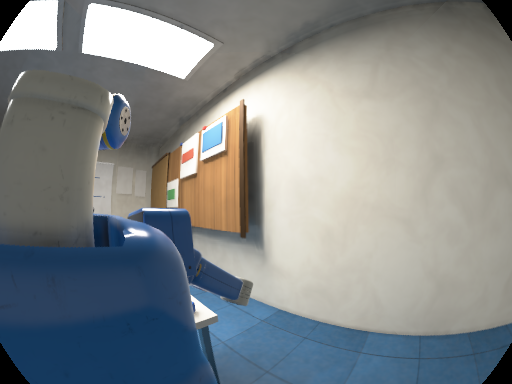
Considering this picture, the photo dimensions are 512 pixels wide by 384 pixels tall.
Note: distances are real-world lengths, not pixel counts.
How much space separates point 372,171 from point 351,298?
42.48 inches

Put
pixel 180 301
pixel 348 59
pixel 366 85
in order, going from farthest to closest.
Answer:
pixel 348 59
pixel 366 85
pixel 180 301

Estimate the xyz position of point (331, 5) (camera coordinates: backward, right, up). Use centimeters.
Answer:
(-102.3, 80.3, 198.5)

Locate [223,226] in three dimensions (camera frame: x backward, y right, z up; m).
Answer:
(-2.058, -0.383, -0.406)

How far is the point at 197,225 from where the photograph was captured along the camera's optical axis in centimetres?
251.3

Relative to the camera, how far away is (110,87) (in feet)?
6.518

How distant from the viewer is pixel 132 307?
8.1 centimetres

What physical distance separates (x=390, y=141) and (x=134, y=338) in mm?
1591

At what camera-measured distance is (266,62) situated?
205.3 cm

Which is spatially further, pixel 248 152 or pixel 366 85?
pixel 248 152

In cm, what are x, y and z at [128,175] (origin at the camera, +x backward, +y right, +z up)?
(-437.8, -379.9, 49.2)

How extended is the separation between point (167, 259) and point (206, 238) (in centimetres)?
284.0

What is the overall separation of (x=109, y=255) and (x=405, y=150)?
5.133ft

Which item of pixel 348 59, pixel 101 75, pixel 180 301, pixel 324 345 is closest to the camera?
pixel 180 301

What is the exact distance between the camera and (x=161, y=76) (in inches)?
83.96

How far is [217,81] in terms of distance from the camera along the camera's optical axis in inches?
98.12

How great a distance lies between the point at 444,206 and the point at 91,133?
1.635m

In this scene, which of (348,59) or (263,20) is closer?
(348,59)

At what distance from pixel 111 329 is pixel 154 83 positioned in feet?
10.847

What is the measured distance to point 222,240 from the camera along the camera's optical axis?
2.461 metres

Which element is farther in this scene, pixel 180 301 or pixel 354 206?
pixel 354 206

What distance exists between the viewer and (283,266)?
172.2 centimetres

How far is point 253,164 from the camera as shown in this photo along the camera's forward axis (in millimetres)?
2108
